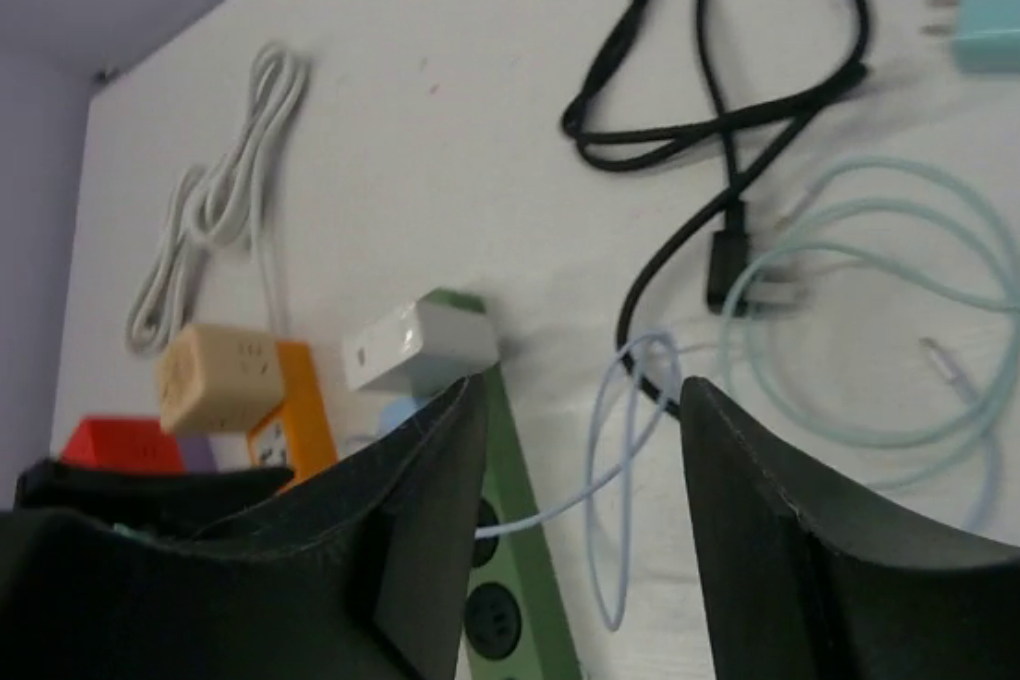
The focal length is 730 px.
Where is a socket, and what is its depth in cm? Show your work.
Position in the image: (218, 376)
Edge pixels: (216, 326), (222, 431)
Size in pixels = sqrt((222 - 216)^2 + (431 - 326)^2) = 105 px
Physical size ≈ 6.9 cm
Distance from the camera = focal length * physical size / size in pixels = 730 * 6.9 / 105 = 48.0 cm
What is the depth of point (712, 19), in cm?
37.7
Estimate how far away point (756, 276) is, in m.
0.330
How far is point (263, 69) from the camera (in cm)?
56.8
